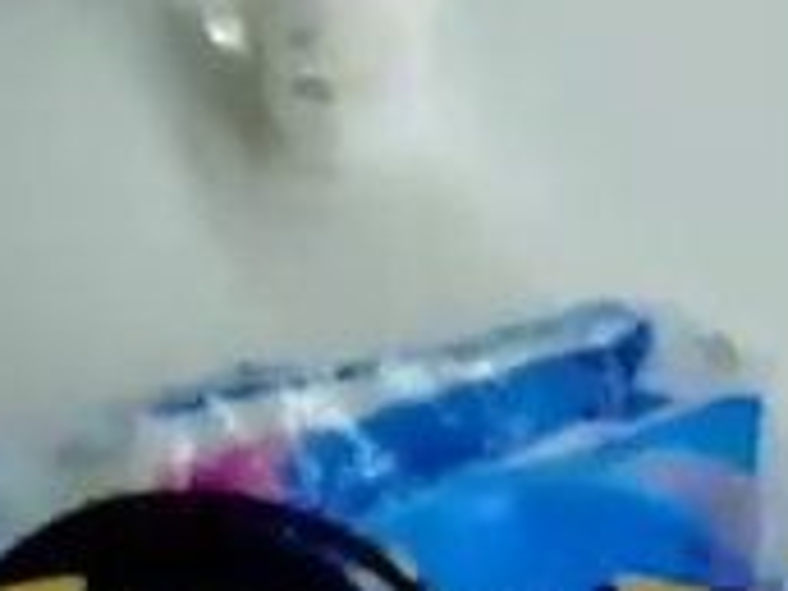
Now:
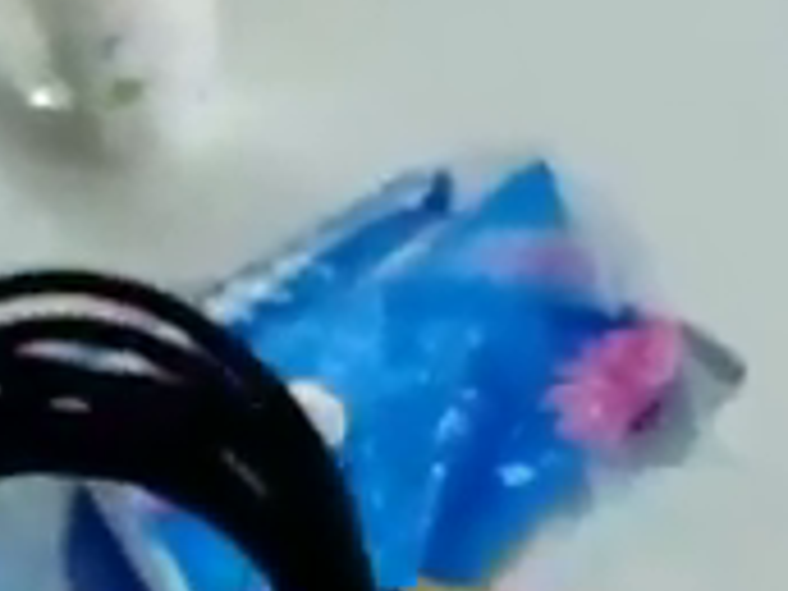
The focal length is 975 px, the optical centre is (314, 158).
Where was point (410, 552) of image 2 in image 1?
out of view
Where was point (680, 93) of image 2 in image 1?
out of view
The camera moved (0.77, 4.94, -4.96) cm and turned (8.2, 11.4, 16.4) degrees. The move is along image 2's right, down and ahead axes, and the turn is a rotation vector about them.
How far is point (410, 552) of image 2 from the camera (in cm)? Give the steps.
In image 1: out of view, so can't triangulate
Estimated depth ≈ 19.5 cm
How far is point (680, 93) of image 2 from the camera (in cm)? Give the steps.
In image 1: out of view, so can't triangulate
Estimated depth ≈ 34.6 cm
